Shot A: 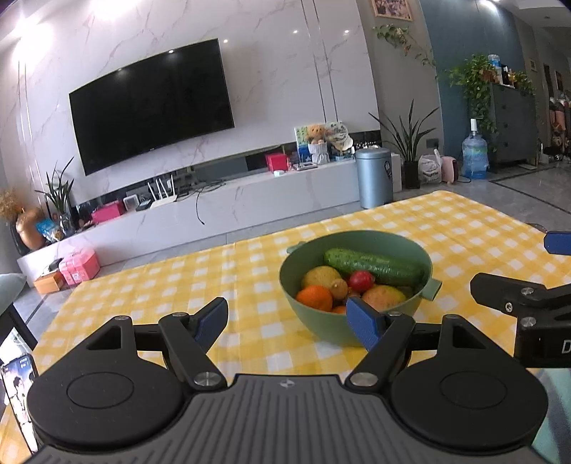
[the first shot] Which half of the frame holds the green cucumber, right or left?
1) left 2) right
2) right
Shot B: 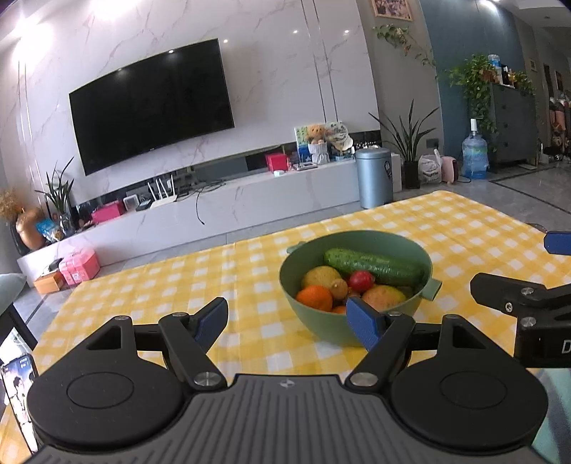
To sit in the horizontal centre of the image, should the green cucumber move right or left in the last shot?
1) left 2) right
1) left
